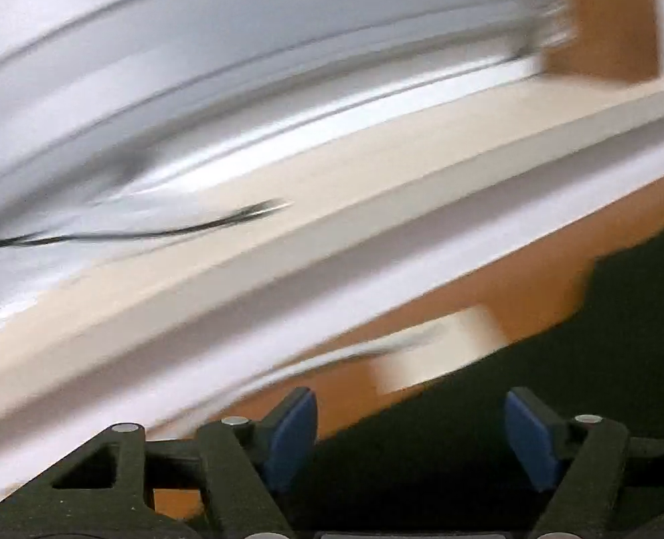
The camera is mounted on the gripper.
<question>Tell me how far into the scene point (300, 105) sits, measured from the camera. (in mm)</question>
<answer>approx. 381 mm</answer>
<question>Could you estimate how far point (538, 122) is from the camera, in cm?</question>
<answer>approx. 33.1 cm</answer>
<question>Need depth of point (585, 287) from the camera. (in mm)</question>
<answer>approx. 307 mm</answer>
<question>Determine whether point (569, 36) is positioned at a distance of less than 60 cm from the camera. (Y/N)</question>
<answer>Y</answer>
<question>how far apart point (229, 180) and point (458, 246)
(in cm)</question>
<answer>approx. 18.2 cm</answer>
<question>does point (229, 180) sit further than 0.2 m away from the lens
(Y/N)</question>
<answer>Y</answer>
